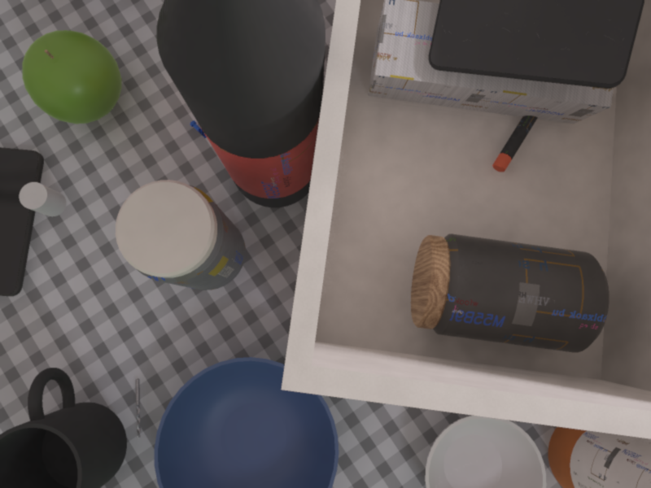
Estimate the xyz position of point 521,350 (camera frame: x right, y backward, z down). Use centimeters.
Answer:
(18.4, -46.6, 10.1)

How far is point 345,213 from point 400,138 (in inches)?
3.71

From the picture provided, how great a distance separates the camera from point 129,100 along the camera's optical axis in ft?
1.62

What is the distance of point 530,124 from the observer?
0.48 meters

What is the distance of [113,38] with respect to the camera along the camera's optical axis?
19.77 inches

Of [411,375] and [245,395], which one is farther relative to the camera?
[245,395]

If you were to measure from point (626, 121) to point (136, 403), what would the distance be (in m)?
0.54

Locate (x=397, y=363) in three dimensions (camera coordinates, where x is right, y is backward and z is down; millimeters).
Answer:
(48, -331, 80)

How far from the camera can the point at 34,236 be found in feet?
1.55

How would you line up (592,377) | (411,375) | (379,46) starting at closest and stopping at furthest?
(411,375), (379,46), (592,377)

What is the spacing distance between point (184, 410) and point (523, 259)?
12.25 inches

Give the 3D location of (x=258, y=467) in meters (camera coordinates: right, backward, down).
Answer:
(-0.060, -0.445, 0.201)

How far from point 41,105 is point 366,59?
0.31m

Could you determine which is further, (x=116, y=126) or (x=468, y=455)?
(x=116, y=126)

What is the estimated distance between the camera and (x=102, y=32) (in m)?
0.50

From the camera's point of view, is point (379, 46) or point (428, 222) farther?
point (428, 222)

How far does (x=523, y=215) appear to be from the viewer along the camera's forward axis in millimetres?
484

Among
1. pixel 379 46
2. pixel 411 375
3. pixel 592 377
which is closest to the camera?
pixel 411 375

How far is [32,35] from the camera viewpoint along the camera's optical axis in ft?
1.64

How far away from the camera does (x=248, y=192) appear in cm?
44.0

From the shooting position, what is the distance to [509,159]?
479mm

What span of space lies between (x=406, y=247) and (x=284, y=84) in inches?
10.39

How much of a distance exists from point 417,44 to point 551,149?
0.584 ft
